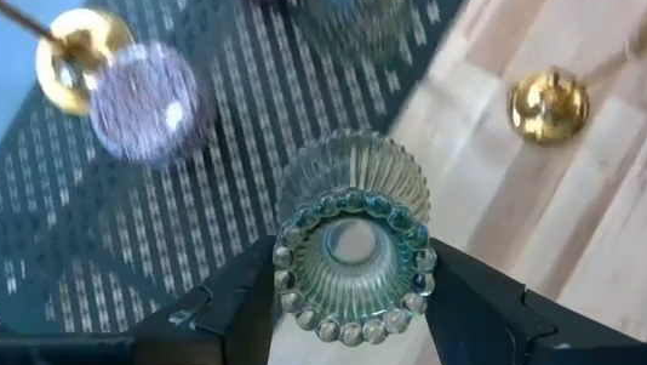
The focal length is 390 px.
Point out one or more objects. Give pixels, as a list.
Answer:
- pale green ribbed glass holder [350,246]

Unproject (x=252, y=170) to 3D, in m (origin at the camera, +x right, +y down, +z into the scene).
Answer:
(-0.043, -0.007, 0.236)

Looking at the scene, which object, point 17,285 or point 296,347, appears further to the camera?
point 296,347

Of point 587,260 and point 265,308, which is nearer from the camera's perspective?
point 265,308

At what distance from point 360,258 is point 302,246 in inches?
0.60

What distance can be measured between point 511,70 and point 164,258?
1.105 ft

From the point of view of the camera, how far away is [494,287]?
0.244ft

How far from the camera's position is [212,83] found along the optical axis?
244mm

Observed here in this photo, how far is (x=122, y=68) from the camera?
0.204 meters

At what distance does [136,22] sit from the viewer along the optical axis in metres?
0.254

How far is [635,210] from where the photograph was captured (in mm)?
344

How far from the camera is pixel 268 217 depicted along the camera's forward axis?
0.232 meters

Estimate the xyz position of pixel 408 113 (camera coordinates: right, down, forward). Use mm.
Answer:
(79, -64, 371)

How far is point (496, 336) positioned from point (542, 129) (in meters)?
0.343

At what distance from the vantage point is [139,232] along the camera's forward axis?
0.781ft

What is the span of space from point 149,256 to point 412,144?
243 mm

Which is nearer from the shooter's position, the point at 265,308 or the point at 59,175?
the point at 265,308

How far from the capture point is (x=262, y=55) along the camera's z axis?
0.797 ft
